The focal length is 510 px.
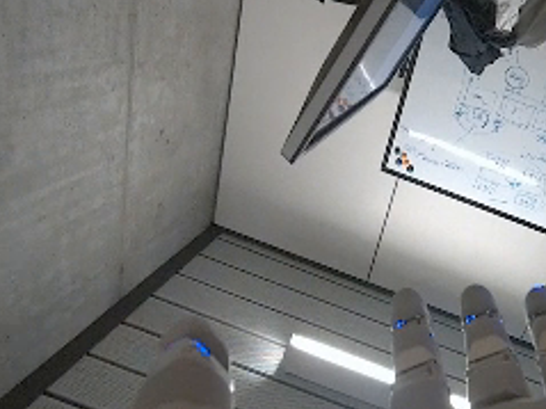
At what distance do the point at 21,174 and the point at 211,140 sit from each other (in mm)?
1134

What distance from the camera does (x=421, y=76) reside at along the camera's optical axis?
1997mm

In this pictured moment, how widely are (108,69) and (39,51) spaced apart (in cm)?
27.2

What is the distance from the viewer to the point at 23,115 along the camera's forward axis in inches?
59.93

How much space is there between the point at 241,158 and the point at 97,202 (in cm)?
95.0

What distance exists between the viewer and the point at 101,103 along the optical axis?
5.883 feet

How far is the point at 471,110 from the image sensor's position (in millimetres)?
1971

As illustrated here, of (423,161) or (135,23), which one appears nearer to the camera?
(135,23)

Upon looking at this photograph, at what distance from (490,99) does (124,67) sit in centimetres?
130.5

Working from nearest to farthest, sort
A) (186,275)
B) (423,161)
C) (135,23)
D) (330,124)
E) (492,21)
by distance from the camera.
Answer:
(330,124), (492,21), (135,23), (423,161), (186,275)

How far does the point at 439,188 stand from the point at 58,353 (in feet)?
5.104

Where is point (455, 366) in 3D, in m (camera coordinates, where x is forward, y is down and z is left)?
(2.160, 0.684, -0.839)

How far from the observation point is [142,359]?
1.950m

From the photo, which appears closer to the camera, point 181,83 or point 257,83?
point 181,83

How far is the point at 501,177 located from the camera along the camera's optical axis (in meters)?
2.019

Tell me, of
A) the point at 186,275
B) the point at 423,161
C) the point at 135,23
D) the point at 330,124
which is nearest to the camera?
the point at 330,124

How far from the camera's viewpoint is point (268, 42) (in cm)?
249.5

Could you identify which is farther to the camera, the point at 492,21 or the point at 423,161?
the point at 423,161

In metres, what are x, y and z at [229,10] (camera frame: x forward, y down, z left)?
(2.416, -0.757, 0.151)

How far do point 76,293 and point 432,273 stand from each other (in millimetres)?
1581

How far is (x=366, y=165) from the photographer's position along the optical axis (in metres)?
2.483

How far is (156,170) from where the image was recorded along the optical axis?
222.7cm

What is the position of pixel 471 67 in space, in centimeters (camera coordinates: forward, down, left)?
(159.8, -41.0, -64.5)
